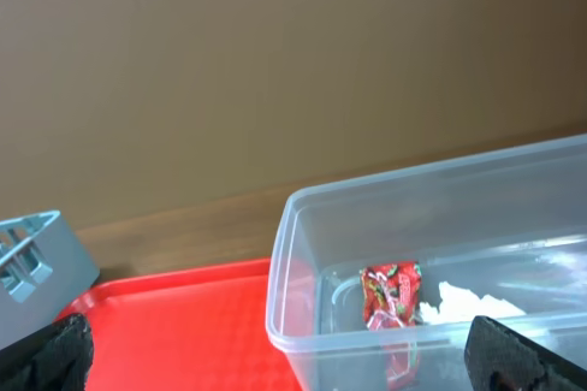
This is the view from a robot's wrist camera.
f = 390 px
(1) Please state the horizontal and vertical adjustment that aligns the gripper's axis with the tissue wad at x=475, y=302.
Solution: Aligning the claw with the tissue wad at x=475, y=302 in the end effector's frame takes 14.4 centimeters to the right and 12.3 centimeters down.
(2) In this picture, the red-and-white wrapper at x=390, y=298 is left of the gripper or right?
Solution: right
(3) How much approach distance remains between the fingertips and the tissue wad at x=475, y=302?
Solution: Around 15.5 centimeters forward.
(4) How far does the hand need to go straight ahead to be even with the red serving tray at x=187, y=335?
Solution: 21.5 centimeters or so.
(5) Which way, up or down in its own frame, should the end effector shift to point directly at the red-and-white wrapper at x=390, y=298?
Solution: For pointing at the red-and-white wrapper at x=390, y=298, the required vertical shift in gripper coordinates is down.
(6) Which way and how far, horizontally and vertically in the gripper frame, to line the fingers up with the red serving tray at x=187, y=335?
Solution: In the end effector's frame, pointing the fingers straight at the red serving tray at x=187, y=335 calls for a shift of 9.1 centimeters to the left and 21.5 centimeters down.
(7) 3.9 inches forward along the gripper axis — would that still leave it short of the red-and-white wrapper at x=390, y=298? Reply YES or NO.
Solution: YES
